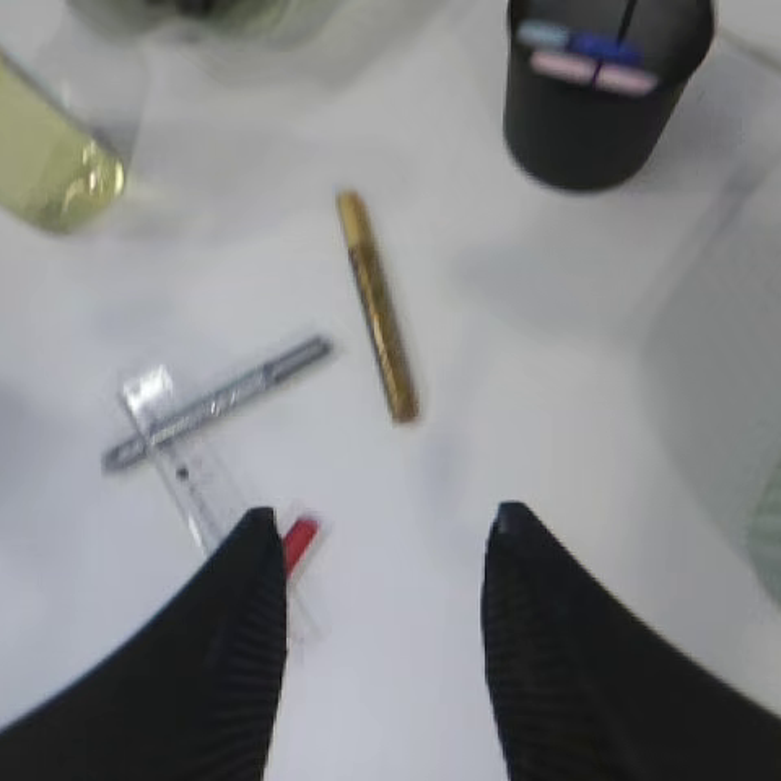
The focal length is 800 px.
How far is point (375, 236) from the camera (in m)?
0.42
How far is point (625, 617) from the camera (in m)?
0.09
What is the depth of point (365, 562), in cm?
38.7
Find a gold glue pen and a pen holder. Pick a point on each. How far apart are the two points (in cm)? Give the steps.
Gold glue pen: at (376, 306), depth ≈ 40.2 cm
Pen holder: at (602, 114), depth ≈ 32.6 cm
Difference in the image plane ≈ 11.8 cm
Depth difference = 40.2 - 32.6 = 7.6 cm
Distance = sqrt(difference in the image plane^2 + depth difference^2) = sqrt(11.8^2 + 7.6^2) = 14.0 cm
